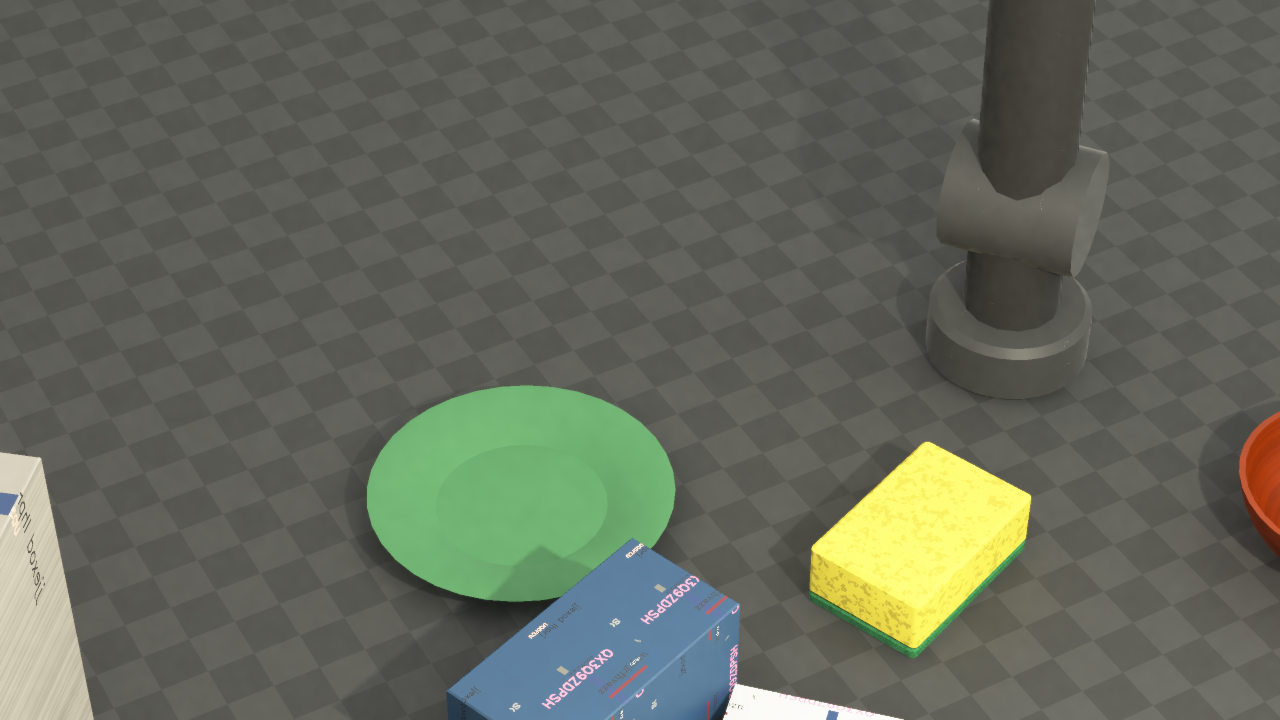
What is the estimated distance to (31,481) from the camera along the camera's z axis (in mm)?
1136

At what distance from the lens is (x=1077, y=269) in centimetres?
137.6

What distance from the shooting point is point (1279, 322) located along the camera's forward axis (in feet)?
4.801

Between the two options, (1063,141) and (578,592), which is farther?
(1063,141)

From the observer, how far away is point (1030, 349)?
1.395 meters

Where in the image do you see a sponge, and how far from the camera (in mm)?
[919, 548], 1286 mm

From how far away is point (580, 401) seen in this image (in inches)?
54.97

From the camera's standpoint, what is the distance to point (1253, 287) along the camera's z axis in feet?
4.872

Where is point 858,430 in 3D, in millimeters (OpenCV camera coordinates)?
(112, 36, 1400)

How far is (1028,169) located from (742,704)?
30.1 cm

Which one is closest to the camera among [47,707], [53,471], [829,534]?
[47,707]

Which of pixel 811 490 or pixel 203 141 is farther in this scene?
pixel 203 141

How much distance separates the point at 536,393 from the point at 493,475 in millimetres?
55

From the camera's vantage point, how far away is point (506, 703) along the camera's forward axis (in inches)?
46.26

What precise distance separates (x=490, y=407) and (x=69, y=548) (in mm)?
221

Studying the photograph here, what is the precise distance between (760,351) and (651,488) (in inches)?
5.14

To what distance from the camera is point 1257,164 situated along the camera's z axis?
156.7 cm

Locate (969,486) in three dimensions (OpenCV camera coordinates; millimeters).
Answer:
(159, 61, 1317)
